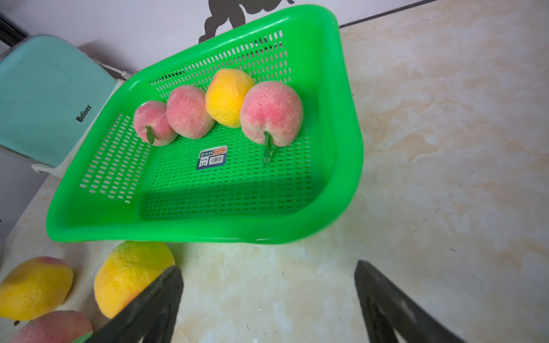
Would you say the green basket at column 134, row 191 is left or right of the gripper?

left

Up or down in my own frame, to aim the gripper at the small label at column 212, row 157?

down

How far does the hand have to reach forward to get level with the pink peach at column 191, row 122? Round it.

~23 centimeters

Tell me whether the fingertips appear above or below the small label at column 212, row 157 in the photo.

below

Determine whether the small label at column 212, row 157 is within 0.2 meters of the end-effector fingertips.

no

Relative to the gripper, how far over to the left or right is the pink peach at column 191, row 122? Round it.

left: 12 centimeters

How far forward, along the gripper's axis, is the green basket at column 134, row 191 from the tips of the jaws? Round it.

~21 centimeters

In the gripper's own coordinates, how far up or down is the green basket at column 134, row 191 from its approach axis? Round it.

down: 9 centimeters

